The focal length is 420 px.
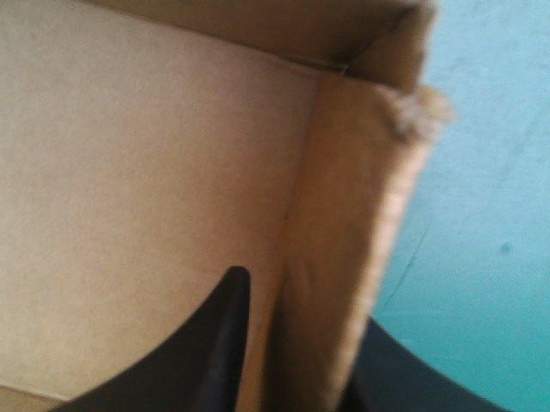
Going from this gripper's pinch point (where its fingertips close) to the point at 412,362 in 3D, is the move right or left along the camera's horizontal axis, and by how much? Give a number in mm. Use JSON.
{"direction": "right", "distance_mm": 23}

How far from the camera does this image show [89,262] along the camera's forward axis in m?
0.175

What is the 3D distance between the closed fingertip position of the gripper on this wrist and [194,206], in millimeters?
61

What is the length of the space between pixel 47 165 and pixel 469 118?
0.527ft

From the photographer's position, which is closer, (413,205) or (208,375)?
(208,375)

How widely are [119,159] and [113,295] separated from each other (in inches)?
2.30

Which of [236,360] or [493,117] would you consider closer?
[236,360]

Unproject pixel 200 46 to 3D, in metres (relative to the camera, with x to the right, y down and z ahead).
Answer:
(-0.026, -0.050, 0.154)

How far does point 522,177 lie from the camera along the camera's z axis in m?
0.161

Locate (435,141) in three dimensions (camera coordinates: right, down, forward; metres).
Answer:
(0.052, -0.014, 0.137)

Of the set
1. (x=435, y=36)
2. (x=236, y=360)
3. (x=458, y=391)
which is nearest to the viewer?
(x=458, y=391)

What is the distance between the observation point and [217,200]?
167mm

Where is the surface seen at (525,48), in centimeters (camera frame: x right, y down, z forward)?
(8.8, -4.8, 15.0)

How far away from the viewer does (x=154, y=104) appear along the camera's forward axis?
16.0 centimetres

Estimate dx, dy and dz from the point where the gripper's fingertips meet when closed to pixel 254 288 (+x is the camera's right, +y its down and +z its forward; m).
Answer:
(-0.009, 0.010, 0.053)

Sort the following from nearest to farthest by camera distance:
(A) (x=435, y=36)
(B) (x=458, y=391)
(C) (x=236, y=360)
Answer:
(B) (x=458, y=391) → (C) (x=236, y=360) → (A) (x=435, y=36)

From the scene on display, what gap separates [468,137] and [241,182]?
0.285ft

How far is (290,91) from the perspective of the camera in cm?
15.7

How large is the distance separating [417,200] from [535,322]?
7.3 cm

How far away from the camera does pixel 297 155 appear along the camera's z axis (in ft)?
0.531

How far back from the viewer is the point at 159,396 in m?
0.062

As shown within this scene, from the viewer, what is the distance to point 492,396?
0.185 m

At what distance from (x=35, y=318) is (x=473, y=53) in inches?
7.97

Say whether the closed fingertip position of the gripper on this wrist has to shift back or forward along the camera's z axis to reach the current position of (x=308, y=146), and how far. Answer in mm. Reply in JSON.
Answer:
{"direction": "forward", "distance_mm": 30}

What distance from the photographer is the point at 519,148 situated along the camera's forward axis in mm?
159

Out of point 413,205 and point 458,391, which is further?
point 413,205

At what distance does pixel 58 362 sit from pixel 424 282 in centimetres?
16.0
